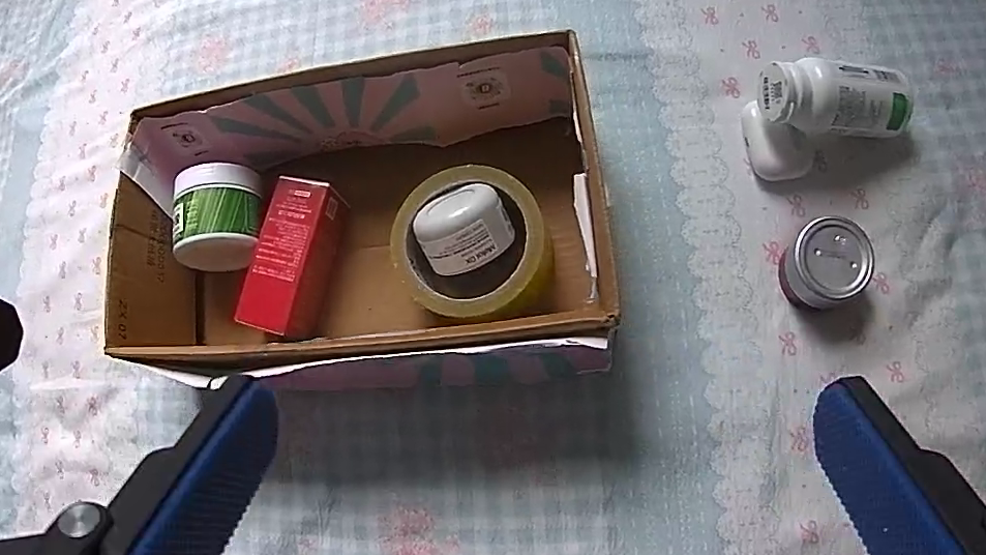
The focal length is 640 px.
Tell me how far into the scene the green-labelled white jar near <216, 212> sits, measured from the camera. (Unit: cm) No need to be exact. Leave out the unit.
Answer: 38
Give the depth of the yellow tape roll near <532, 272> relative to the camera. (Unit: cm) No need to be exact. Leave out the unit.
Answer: 37
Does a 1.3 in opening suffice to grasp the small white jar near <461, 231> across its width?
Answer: no
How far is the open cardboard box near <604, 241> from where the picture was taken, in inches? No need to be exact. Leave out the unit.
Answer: 12
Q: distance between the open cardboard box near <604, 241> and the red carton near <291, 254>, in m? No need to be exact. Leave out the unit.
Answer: 0.21
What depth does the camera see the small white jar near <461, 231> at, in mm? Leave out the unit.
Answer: 361
